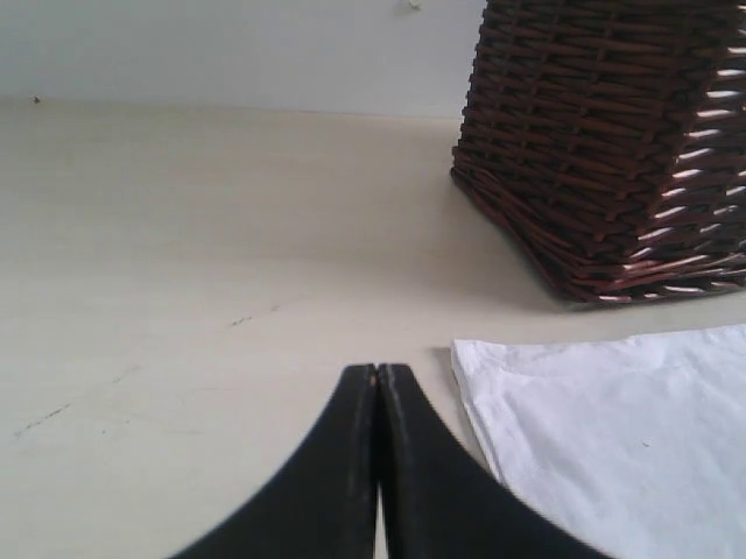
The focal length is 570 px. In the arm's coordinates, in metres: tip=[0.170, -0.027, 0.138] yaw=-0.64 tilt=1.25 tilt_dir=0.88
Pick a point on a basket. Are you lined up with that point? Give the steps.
Basket: pixel (618, 150)
Spot straight below the gripper: below the picture
Offset right in the picture ≈ 0.167 m
Offset up in the picture ≈ 0.256 m
Picture right, in the arm's axes = (cos(yaw), sin(yaw)) = (cos(-0.64), sin(-0.64)) = (0.802, -0.597)
Picture up, in the arm's axes = (-sin(yaw), cos(yaw)) = (0.597, 0.802)
Move = offset right × picture right + offset up × picture up = 0.167 × (0.802, -0.597) + 0.256 × (0.597, 0.802) = (0.287, 0.106) m
New position = tip + move = (0.170, -0.027) + (0.287, 0.106) = (0.457, 0.079) m
Distance to move = √(0.287² + 0.106²) = 0.306 m
Lined up (within 0.02 m)? 0.306 ≥ 0.02, so no
